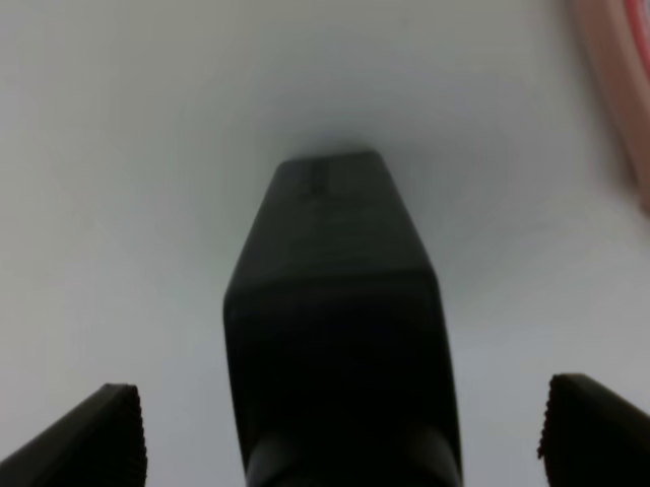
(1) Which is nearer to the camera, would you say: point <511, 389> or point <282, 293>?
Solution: Point <282, 293>.
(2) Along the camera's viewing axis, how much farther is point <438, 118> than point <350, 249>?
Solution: 7.7 cm.
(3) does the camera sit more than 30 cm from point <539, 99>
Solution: No.
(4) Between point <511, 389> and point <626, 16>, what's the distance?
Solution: 11.5 cm.
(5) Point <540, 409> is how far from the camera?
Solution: 20.3 cm.
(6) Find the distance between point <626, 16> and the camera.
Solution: 13.8 cm.
